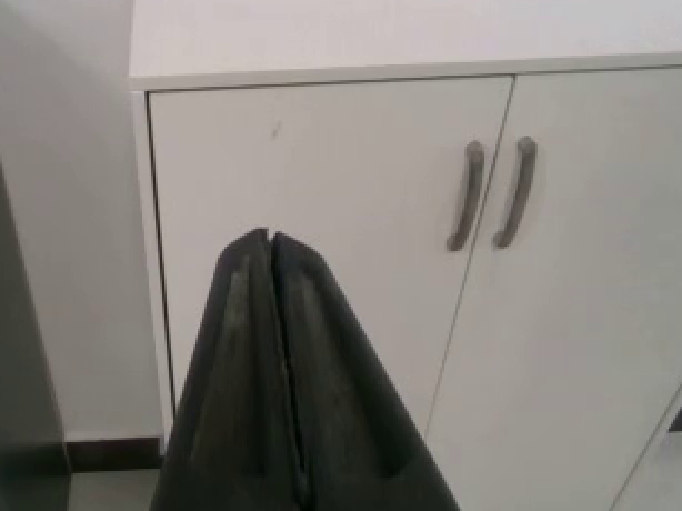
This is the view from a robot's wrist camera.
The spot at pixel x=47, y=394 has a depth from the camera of one hundred six centimetres.
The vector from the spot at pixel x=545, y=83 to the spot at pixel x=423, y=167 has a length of eleven centimetres.
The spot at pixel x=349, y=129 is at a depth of fifty-nine centimetres.
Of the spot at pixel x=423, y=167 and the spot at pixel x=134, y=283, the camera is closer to the spot at pixel x=423, y=167.
